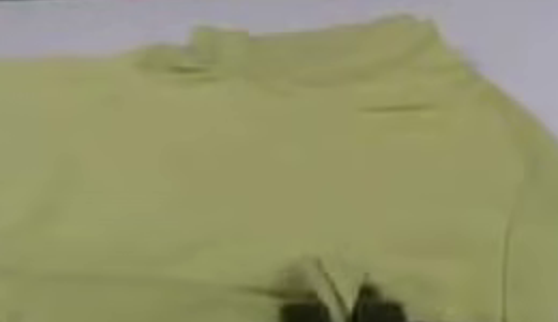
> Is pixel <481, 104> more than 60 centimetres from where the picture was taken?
No
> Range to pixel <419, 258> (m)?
0.267
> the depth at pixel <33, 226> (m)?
0.313
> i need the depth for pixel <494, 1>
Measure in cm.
49.7
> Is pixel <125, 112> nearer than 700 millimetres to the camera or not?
Yes
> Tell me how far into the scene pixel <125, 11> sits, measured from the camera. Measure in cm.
55.1
